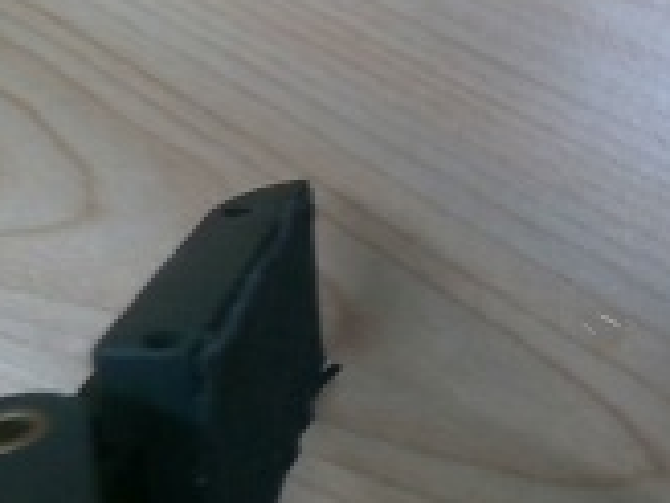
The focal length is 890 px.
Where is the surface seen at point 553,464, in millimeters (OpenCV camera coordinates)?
(26, 25, 105)

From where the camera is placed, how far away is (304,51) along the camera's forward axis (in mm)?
121

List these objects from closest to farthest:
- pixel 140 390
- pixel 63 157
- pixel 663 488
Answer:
1. pixel 140 390
2. pixel 663 488
3. pixel 63 157

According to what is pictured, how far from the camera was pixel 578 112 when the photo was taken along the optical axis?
0.113 m

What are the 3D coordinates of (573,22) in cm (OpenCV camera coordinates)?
(3.2, -3.1, 11.6)

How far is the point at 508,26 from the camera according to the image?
0.384 feet

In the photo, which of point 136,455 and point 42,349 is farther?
point 42,349

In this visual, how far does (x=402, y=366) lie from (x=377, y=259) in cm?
1.4

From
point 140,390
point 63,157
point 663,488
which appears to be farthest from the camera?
point 63,157

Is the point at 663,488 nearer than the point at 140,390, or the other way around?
the point at 140,390

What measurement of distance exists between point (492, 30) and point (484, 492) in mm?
59

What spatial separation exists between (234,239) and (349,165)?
3.8 centimetres

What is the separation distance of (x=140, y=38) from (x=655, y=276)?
75 mm

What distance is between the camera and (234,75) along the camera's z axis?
121 mm

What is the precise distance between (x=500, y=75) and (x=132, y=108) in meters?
0.049

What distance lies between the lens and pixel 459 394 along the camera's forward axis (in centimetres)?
10.8

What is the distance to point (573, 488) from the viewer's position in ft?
0.340

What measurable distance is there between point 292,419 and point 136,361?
2.2 centimetres

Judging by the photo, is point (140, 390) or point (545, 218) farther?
point (545, 218)

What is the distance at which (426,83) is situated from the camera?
0.384 feet

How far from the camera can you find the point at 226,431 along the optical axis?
69 mm

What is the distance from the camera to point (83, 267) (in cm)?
11.9

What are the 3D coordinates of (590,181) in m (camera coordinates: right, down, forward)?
(0.033, -0.009, 0.111)
